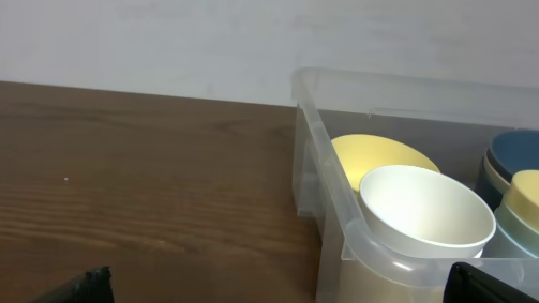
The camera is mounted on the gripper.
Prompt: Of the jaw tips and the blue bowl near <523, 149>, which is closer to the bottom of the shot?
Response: the jaw tips

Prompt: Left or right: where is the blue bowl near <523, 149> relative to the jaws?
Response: right

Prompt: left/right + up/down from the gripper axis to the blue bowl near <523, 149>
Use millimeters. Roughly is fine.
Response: right 287 millimetres and down 90 millimetres

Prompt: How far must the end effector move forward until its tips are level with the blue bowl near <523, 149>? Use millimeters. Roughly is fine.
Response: approx. 290 millimetres

